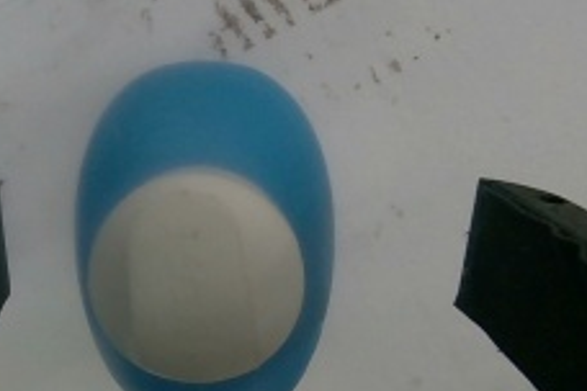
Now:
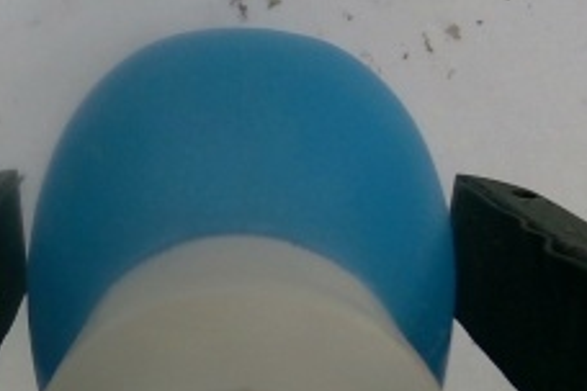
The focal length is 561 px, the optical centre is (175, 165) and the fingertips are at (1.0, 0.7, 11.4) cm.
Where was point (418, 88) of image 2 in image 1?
[369, 112]
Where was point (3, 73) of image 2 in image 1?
[28, 108]
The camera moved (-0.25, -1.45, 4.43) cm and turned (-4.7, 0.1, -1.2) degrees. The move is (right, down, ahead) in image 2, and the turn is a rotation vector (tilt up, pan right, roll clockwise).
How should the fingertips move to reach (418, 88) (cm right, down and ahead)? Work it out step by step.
In image 1: (369, 112)
Lens distortion: small
With the camera's turn undone = (369, 112) rotated by (4.7, -0.1, 1.2) degrees = (372, 69)
Parallax in x = 372 - 418 = -46 px
Pixels from centre = 372 - 175 = 197 px
Depth = (focal length · move right - pixels from centre · move ahead) / parallax = (561 · (-0.25) - 197 · 4.43) / (-46) = (-140.25 - 872.71) / (-46) = -1012.96 / (-46) = 22.0 cm
Right of the camera = (x - centre x) · depth / focal length = (418 - 175) · 22.0 / 561 = 9.5 cm
Down from the camera = (y - centre y) · depth / focal length = (88 - 165) · 22.0 / 561 = -3.0 cm
From the fingertips = (right, down, depth) - fingertips = (9.5, -3.0, 22.0) - (1.0, 0.7, 11.4) = (8.5, -3.7, 10.6) cm
Between the fingers? no
